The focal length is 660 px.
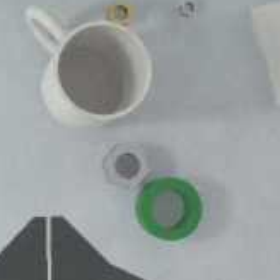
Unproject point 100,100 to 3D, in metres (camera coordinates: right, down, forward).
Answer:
(-0.033, -0.033, 0.537)

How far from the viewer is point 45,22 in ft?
1.526

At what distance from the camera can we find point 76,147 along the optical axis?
534 mm

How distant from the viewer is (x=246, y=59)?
57.5 cm

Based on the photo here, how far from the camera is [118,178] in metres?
0.523

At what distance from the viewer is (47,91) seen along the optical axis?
0.501 meters

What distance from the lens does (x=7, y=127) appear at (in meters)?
0.521

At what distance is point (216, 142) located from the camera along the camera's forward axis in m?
0.563

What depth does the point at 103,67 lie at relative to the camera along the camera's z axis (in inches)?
21.26

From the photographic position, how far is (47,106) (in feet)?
1.740
